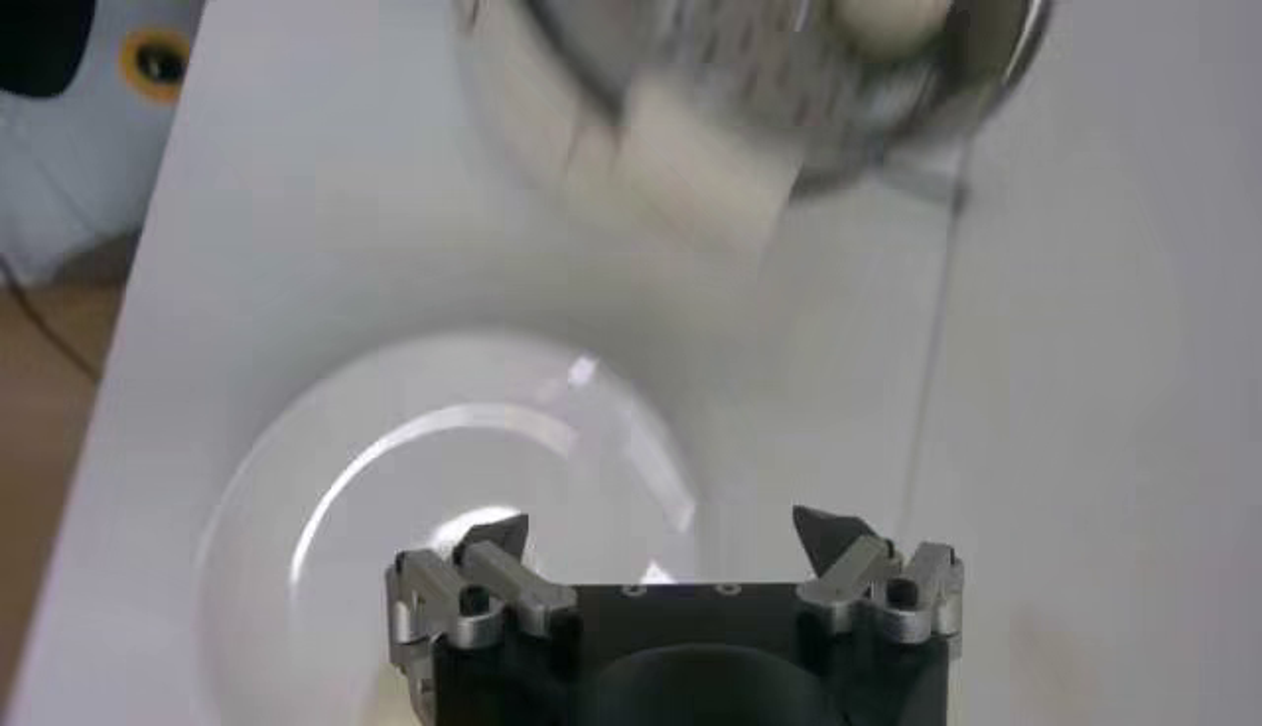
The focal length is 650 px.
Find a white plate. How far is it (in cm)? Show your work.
Position in the image: (480, 427)
Edge pixels: (199, 621), (649, 409)
Size in pixels = sqrt((649 - 199)^2 + (621 - 409)^2) = 497 px
Real size ≈ 29.7 cm
Distance = focal length * real size / size in pixels = 650 * 29.7 / 497 = 38.8 cm
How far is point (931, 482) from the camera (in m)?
0.56
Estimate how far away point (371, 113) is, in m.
0.40
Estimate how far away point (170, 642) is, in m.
0.37
